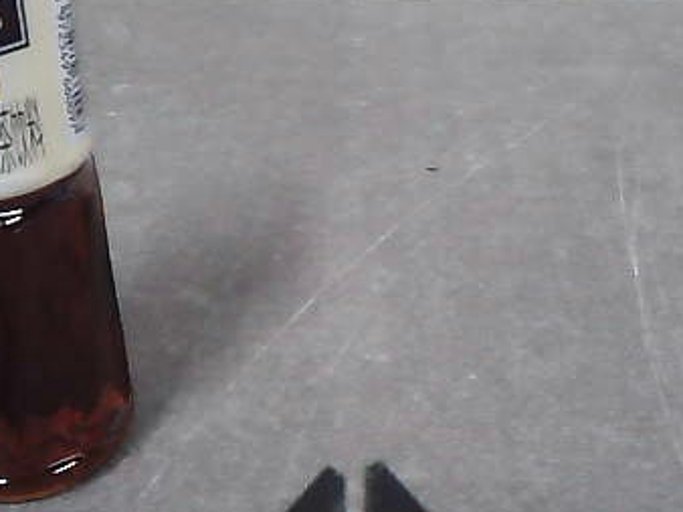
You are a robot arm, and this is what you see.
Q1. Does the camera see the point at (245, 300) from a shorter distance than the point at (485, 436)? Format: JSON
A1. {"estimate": false}

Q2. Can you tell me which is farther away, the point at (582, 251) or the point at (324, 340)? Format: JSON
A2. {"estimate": "point at (582, 251)"}

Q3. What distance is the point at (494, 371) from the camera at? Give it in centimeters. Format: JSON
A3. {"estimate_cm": 32.0}

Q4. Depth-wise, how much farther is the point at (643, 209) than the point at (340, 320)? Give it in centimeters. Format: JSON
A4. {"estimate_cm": 7.6}

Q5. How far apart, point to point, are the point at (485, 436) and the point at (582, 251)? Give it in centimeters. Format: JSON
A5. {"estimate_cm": 12.5}

